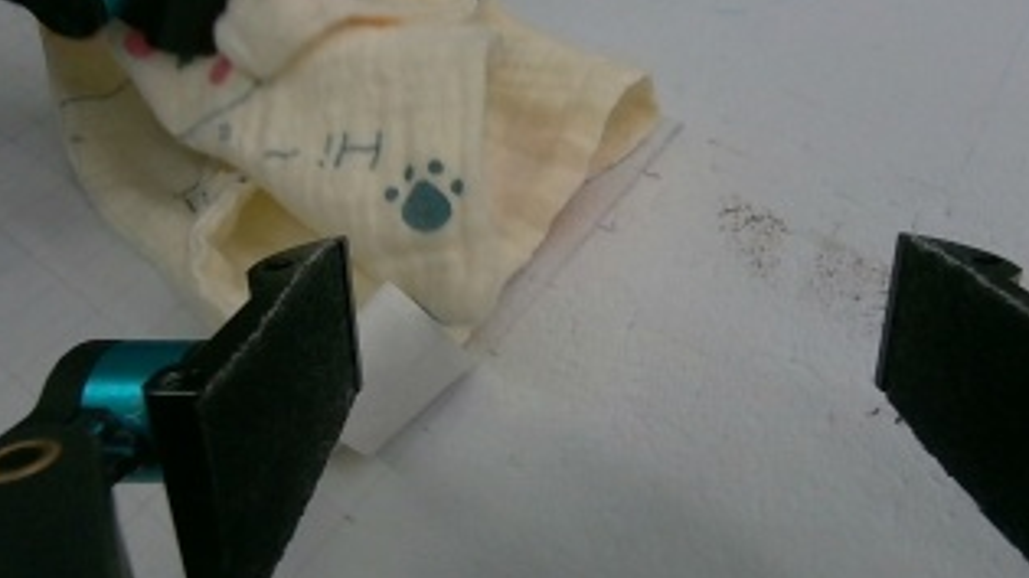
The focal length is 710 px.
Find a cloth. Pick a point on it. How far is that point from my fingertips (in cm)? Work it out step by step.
Where the fingertips would meet: at (600, 291), depth ≈ 11.2 cm
Cloth: at (390, 122), depth ≈ 15.2 cm
Ahead = object depth − fingertip depth = 15.2 − 11.2 = 4.0 cm
Right of the fingertips ≈ -4.2 cm
Down from the fingertips ≈ -3.4 cm
Straight-line distance = √(ahead² + right² + down²) = √(4.0² + (-4.2)² + (-3.4)²) = 6.7 cm
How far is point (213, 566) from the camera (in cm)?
6.5
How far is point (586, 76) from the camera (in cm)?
19.6
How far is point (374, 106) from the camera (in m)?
0.154
